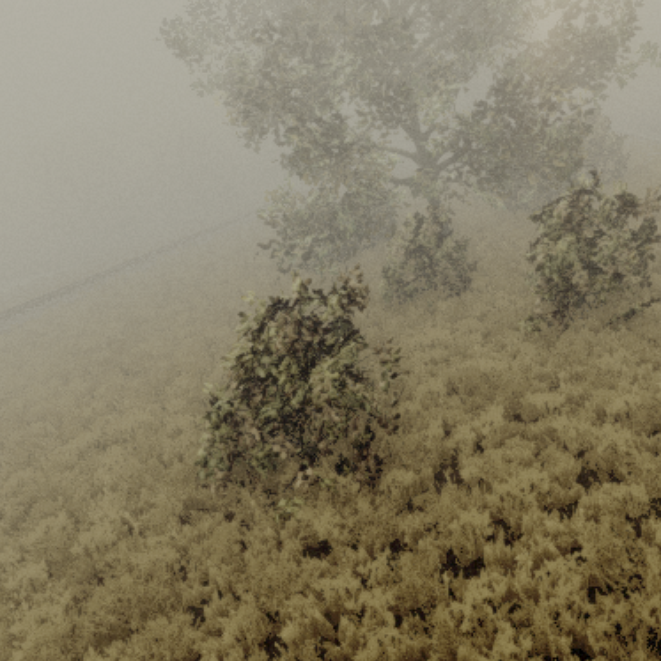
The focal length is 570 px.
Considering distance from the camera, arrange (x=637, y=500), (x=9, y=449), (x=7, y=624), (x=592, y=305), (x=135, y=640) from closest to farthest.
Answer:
1. (x=637, y=500)
2. (x=135, y=640)
3. (x=7, y=624)
4. (x=592, y=305)
5. (x=9, y=449)

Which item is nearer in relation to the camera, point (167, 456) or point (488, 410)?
point (488, 410)

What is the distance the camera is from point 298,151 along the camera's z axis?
1540 centimetres

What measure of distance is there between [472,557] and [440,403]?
375 cm

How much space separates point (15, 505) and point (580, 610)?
10.2m

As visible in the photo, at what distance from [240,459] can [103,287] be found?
27.4m

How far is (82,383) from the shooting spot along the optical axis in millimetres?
17977

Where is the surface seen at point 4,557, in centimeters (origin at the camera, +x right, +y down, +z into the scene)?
(-482, 334, 989)

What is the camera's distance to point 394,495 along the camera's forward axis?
7634 mm

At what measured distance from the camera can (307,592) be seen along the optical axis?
719cm

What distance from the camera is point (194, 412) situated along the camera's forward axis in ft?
43.8

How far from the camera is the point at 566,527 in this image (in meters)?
6.67

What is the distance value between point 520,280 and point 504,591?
1018cm

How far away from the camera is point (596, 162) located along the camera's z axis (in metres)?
24.4

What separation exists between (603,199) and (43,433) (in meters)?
14.2

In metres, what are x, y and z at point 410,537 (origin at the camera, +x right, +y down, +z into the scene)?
(1.08, 2.63, 7.59)

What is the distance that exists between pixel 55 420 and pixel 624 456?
14.2 m

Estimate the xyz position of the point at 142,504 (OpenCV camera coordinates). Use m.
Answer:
(-3.06, 2.84, 10.55)

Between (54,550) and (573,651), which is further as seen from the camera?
(54,550)

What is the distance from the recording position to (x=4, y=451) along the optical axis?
14.9 metres

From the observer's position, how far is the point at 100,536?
9452mm

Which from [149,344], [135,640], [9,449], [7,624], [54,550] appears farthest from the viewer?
[149,344]
